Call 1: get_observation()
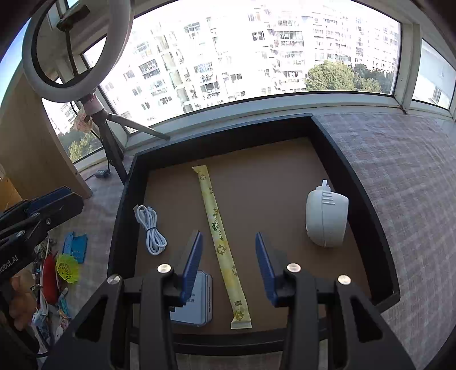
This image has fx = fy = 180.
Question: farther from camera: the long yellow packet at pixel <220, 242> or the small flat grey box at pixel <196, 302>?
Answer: long yellow packet

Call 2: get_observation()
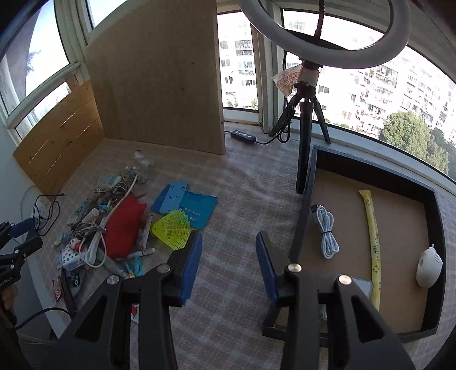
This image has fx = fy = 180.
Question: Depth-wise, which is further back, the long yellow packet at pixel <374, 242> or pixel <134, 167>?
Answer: pixel <134, 167>

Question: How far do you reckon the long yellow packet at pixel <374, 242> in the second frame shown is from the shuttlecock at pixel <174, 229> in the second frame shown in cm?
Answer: 33.0

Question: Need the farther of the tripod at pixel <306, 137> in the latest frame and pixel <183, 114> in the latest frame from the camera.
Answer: pixel <183, 114> in the latest frame

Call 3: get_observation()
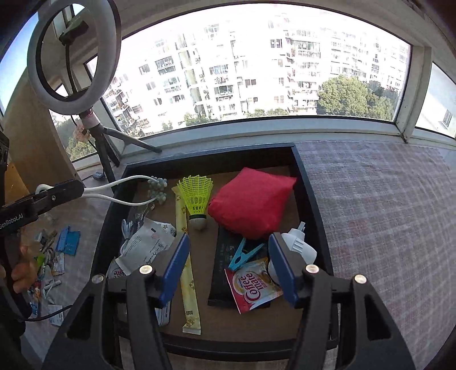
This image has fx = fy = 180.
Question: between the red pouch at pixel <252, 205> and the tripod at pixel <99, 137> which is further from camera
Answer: tripod

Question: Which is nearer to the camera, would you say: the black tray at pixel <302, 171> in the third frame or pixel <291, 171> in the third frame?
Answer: black tray at pixel <302, 171> in the third frame

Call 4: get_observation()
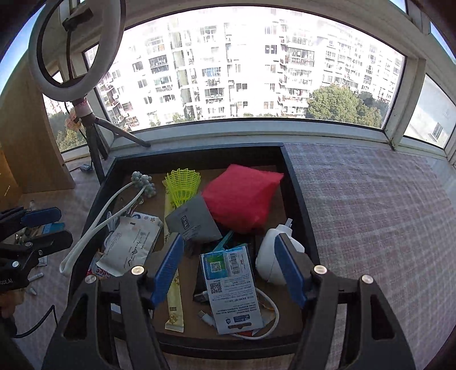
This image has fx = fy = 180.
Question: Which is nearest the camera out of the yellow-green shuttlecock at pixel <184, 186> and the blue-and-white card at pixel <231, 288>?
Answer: blue-and-white card

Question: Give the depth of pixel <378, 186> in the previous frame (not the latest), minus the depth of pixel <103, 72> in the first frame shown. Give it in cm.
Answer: 10.2

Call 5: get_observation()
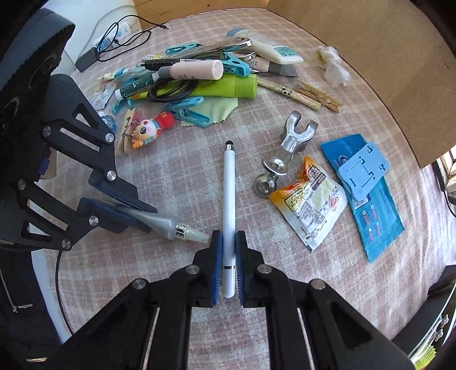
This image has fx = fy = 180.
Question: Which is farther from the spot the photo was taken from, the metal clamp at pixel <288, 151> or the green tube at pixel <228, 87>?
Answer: green tube

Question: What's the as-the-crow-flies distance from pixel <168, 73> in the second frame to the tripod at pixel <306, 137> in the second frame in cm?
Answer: 30.8

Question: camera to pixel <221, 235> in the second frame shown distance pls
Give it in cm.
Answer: 27.2

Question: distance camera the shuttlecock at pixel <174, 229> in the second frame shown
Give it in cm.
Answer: 26.3

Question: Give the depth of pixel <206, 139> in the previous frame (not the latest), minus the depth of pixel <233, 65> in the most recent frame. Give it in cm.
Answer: 26.5

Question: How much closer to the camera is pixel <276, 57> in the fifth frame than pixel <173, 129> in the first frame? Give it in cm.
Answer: 24.8

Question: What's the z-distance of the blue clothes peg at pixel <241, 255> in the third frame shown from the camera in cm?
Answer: 21.0

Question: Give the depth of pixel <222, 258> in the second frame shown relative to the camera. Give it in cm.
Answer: 24.9

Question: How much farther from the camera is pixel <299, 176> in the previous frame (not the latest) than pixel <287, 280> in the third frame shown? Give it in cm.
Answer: 24.3

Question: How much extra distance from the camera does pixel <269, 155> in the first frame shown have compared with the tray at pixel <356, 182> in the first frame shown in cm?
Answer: 11.4

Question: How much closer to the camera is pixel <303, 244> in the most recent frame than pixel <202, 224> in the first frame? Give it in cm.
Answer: 12.0

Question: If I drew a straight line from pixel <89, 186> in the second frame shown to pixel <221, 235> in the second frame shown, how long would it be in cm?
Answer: 44.0

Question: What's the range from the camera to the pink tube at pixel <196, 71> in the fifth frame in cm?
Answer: 13.1

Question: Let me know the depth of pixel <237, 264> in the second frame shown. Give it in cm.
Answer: 24.0

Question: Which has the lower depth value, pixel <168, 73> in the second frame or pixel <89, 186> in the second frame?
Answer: pixel <168, 73> in the second frame

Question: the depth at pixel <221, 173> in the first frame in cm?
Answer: 29.3

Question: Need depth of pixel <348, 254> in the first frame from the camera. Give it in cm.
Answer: 17.3

